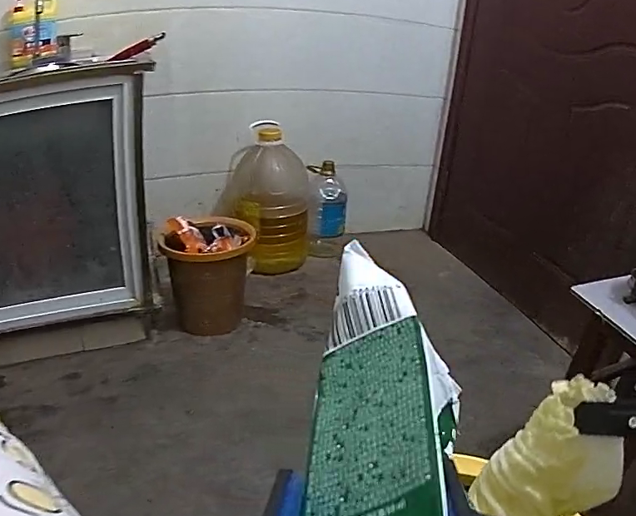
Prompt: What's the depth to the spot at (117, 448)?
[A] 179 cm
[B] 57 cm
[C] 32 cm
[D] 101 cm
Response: [D]

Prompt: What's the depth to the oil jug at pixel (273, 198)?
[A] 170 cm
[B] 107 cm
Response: [A]

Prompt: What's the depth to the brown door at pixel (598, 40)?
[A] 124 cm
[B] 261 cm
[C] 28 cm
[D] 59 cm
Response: [A]

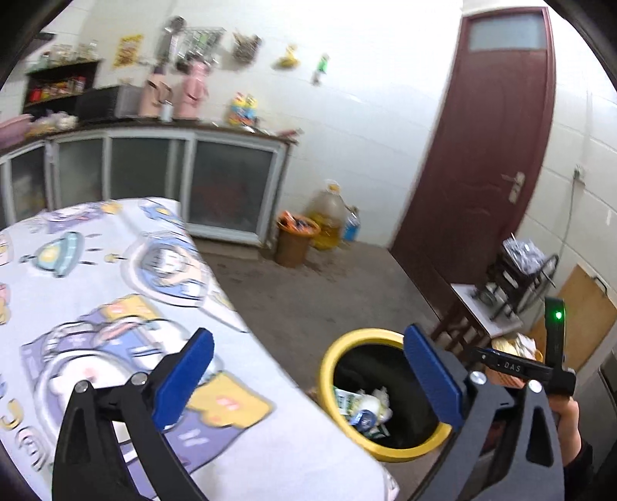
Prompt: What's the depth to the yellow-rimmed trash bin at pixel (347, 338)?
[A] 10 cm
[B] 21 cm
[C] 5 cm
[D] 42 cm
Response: [D]

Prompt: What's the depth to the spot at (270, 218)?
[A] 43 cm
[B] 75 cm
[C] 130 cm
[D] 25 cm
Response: [C]

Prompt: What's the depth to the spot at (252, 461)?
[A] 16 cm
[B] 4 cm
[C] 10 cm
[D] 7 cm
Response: [A]

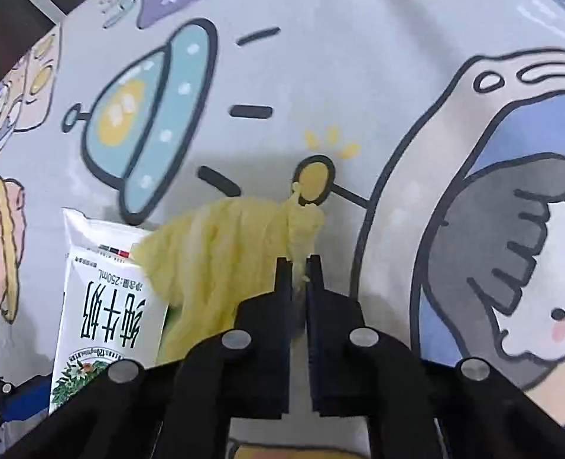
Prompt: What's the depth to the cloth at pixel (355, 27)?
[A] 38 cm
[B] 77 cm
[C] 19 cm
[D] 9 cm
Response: [C]

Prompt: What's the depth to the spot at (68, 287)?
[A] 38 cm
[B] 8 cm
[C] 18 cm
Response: [C]

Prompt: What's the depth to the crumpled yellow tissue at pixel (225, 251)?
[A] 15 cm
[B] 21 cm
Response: [A]

